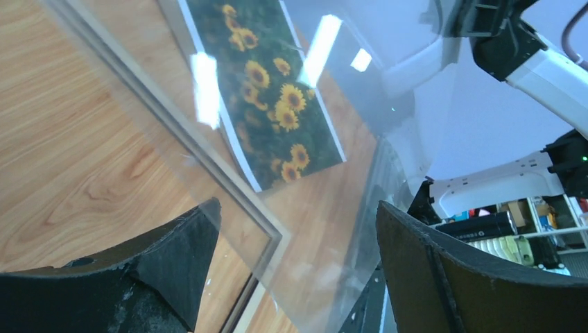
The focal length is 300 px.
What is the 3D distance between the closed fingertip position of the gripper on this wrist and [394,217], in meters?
0.050

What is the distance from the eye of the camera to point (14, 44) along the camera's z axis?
0.285m

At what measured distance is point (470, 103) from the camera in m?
0.751

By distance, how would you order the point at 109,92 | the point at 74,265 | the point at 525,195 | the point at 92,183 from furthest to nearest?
the point at 525,195
the point at 109,92
the point at 92,183
the point at 74,265

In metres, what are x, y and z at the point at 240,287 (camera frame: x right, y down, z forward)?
(-0.076, 0.150, 0.381)

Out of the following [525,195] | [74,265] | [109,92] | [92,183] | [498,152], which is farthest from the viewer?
[498,152]

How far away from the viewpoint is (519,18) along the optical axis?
34.6 centimetres

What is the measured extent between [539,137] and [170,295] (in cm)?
92.2

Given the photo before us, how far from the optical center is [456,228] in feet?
2.928

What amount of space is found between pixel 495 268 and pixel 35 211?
33.4cm

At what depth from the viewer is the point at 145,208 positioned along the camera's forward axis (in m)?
0.327

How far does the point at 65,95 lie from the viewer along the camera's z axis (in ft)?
0.994

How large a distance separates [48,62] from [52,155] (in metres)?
0.101

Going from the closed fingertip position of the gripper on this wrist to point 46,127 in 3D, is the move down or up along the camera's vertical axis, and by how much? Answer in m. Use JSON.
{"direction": "up", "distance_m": 0.058}

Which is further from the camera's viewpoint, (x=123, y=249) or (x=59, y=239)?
(x=59, y=239)

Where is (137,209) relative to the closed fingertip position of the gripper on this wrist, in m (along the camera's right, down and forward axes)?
(-0.173, 0.025, 0.171)

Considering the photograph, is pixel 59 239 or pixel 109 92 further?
pixel 109 92

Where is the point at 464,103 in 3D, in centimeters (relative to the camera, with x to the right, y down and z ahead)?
(41.9, -16.7, 75.6)

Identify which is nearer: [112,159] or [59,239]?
[59,239]

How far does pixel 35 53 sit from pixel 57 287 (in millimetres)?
360

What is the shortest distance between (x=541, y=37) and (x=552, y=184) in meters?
0.229

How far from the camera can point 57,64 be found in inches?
12.05

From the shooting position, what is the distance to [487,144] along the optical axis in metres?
0.803

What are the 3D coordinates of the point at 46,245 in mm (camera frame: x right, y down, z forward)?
(-219, 66, 256)

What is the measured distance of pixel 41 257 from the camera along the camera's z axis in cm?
25.1

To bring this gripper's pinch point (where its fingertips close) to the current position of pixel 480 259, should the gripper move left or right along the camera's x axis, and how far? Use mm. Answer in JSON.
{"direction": "right", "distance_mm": 49}

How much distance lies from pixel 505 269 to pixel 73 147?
14.02 inches
